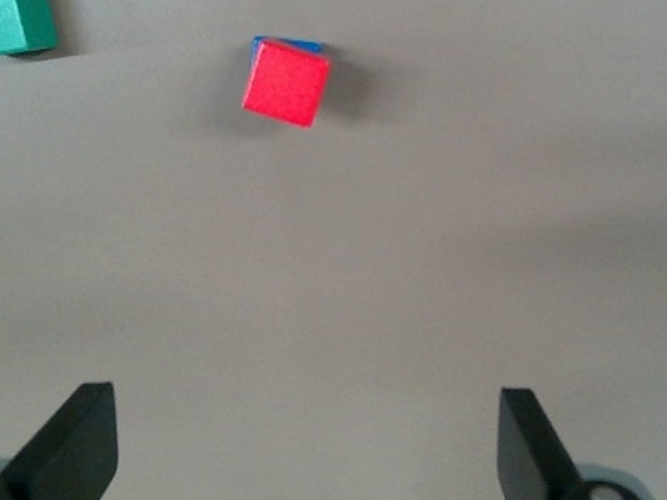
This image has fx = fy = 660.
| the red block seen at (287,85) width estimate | 2.1 inches. |
